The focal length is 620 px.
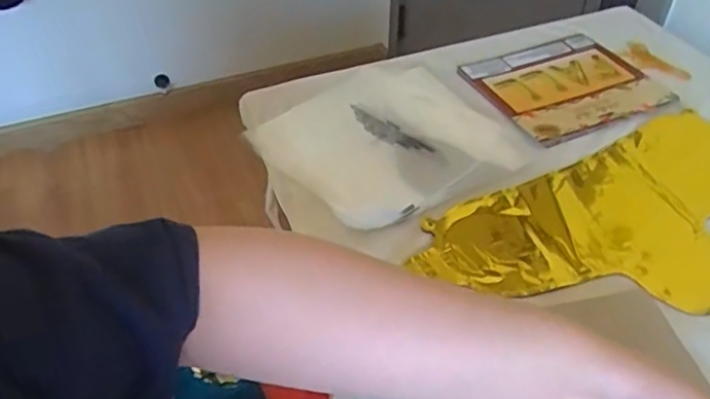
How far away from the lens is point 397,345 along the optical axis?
327mm

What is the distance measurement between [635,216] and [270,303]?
0.407m

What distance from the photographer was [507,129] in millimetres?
664

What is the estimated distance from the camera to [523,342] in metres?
0.320

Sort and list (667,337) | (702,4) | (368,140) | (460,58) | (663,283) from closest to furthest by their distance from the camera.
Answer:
(667,337) → (663,283) → (368,140) → (460,58) → (702,4)

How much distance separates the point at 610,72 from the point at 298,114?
380 mm

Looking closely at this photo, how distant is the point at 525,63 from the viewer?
2.527 feet

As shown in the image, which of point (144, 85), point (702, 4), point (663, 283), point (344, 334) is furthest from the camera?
point (144, 85)

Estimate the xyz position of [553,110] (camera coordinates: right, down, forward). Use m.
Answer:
(0.222, -0.100, 0.691)

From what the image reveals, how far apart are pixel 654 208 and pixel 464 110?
218 mm

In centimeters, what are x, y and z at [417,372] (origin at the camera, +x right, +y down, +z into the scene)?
(3.3, 9.2, 32.7)

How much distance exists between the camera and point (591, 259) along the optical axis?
561mm

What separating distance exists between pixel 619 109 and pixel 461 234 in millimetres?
283

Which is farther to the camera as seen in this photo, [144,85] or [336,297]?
[144,85]

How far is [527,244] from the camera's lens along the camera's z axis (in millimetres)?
557

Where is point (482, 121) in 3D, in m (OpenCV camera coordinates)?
(0.138, -0.084, 0.669)

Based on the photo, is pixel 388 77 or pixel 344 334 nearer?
pixel 344 334

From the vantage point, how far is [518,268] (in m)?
0.519

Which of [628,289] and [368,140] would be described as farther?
[368,140]

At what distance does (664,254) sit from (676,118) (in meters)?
0.194

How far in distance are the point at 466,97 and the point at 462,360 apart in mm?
436

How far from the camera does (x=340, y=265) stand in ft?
1.139

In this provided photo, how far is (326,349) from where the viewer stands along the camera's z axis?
12.97 inches
